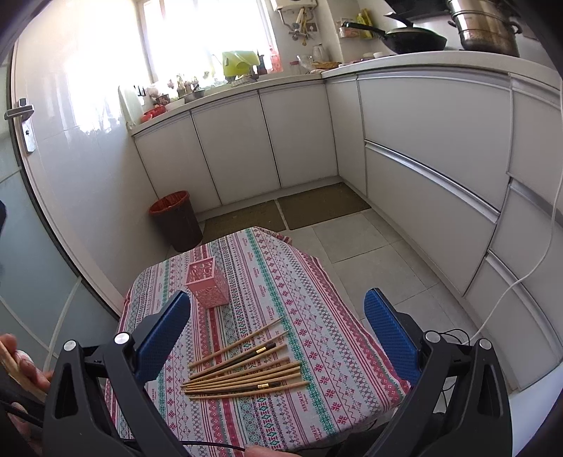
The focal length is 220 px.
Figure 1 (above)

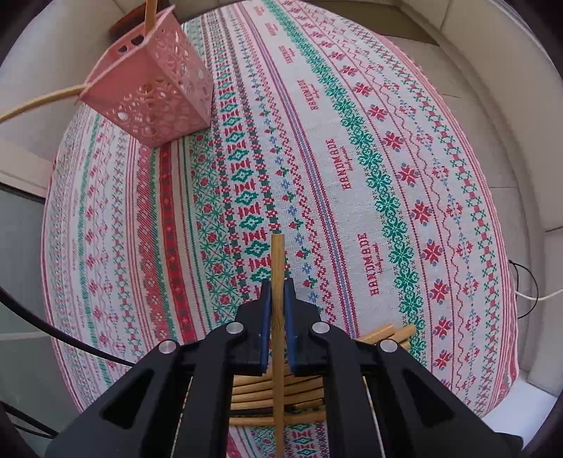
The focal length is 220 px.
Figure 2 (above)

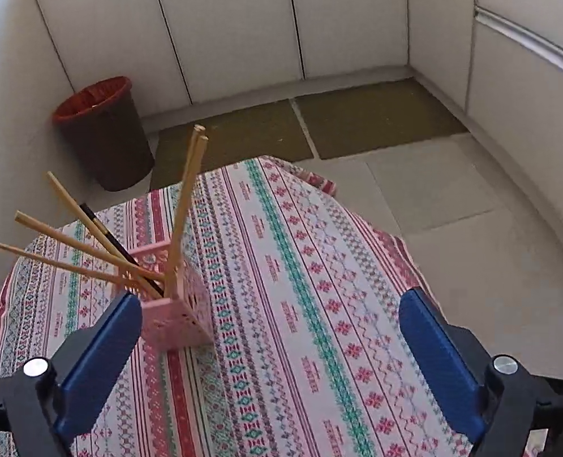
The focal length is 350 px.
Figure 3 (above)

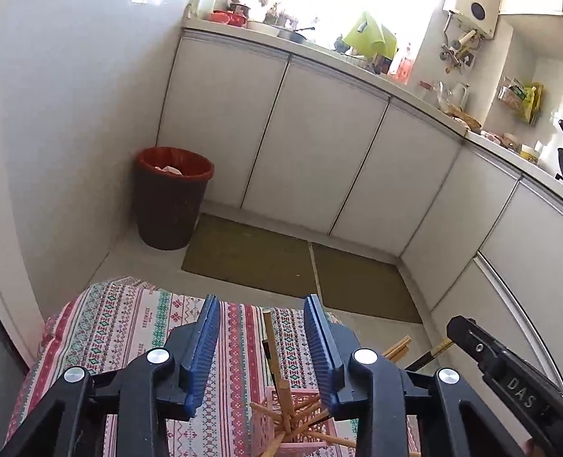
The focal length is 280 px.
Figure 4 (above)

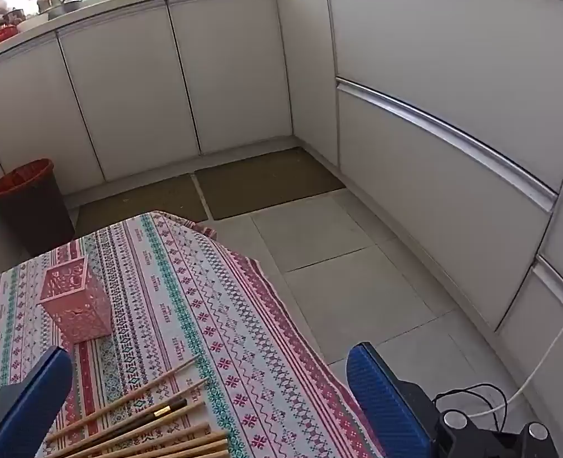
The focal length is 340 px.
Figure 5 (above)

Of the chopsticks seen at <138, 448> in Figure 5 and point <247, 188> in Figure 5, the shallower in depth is the chopsticks seen at <138, 448> in Figure 5.
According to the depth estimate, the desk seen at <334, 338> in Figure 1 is 37.9 centimeters from the camera.
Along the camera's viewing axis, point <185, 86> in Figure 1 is 135.7 centimeters out.
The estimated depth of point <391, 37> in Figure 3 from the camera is 104.9 centimeters.
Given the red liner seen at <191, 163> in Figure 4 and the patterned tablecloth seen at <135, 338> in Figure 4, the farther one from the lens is the red liner.
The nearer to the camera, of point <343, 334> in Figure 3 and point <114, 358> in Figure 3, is point <114, 358> in Figure 3.
